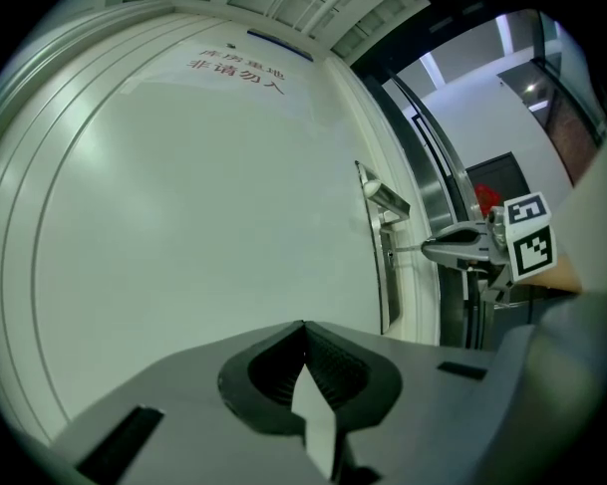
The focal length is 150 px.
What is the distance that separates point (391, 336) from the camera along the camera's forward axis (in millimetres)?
230

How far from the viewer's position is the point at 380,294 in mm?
232

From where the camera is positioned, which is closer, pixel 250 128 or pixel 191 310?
pixel 191 310

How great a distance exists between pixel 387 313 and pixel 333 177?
247 mm

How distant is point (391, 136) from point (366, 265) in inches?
16.85

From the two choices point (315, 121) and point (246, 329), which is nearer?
point (246, 329)

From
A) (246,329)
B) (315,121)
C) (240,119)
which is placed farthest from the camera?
(315,121)

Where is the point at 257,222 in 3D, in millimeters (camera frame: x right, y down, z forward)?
(-46, -20, 145)

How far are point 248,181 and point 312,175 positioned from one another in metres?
0.095

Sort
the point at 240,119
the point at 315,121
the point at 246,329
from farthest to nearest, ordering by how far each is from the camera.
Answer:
the point at 315,121
the point at 240,119
the point at 246,329

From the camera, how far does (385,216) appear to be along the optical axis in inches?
10.02

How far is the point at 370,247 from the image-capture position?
0.796 feet

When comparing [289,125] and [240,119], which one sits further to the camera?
[289,125]

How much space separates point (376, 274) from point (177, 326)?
26.8 cm

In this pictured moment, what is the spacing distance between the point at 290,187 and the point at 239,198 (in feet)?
0.213

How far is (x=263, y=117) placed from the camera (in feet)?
0.591

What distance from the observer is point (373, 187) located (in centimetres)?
15.7

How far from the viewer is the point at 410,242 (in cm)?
28.3

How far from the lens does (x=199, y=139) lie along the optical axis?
126 millimetres

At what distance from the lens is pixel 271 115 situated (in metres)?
0.189

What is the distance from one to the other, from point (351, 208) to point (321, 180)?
0.067 metres

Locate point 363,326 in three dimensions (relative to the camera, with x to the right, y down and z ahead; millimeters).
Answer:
(88, 124, 195)

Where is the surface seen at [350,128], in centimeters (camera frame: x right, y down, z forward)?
(12.0, -29.5, 32.7)
